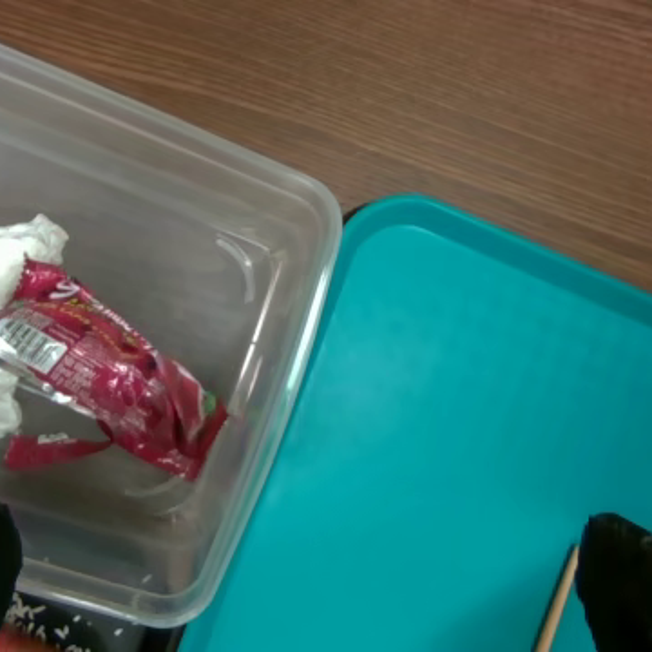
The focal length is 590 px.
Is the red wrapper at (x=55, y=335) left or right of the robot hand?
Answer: left
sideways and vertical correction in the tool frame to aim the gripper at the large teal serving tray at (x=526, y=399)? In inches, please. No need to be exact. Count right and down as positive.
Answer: 5, 5
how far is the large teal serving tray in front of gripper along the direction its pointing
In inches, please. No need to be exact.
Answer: 9
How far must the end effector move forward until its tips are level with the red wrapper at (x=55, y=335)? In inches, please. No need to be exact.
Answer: 6
